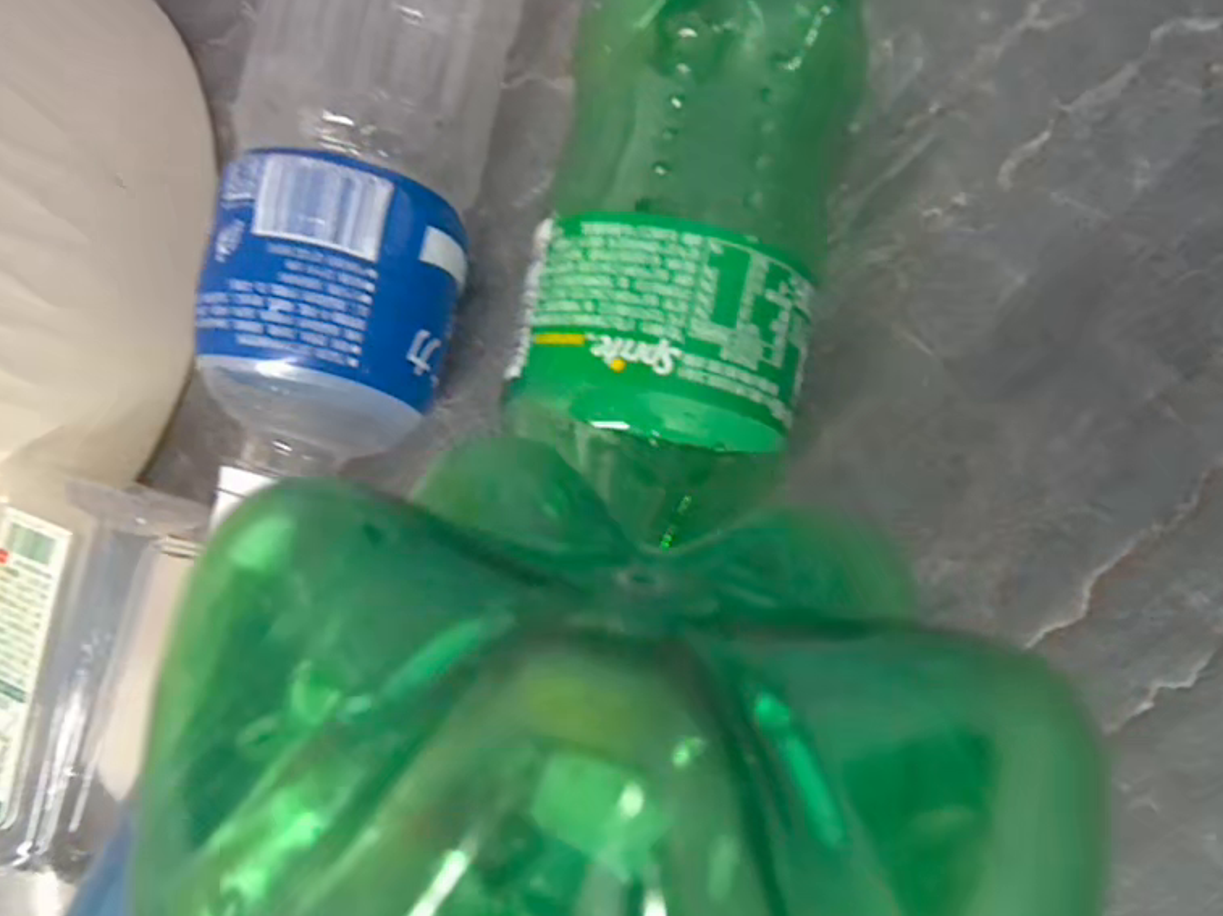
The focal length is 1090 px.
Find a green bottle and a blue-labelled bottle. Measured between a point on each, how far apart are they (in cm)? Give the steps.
Green bottle: at (721, 44), depth ≈ 21.2 cm
Blue-labelled bottle: at (365, 104), depth ≈ 24.8 cm
Difference in the image plane ≈ 7.4 cm
Depth difference = 24.8 - 21.2 = 3.6 cm
Distance = √(difference in the image plane² + depth difference²) = √(7.4² + 3.6²) = 8.2 cm
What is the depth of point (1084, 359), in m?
0.226
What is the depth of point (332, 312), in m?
0.246
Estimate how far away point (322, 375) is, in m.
0.247
